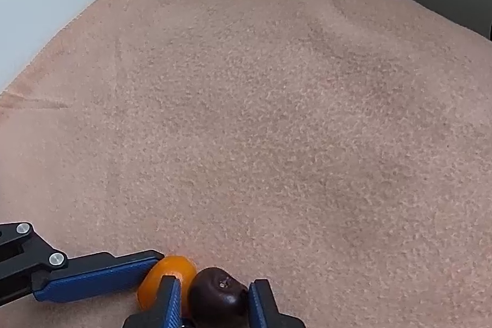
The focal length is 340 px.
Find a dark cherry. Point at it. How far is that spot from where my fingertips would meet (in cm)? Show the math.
Where the fingertips would meet: at (212, 296), depth ≈ 12.9 cm
Dark cherry: at (215, 298), depth ≈ 11.9 cm
Ahead = object depth − fingertip depth = 11.9 − 12.9 = -1.0 cm
Right of the fingertips ≈ 0.1 cm
Down from the fingertips ≈ -0.2 cm
Straight-line distance = √(ahead² + right² + down²) = √((-1.0)² + 0.1² + (-0.2)²) = 1.0 cm
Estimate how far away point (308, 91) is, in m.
0.151
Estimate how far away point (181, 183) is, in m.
0.160
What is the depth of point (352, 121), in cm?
13.8
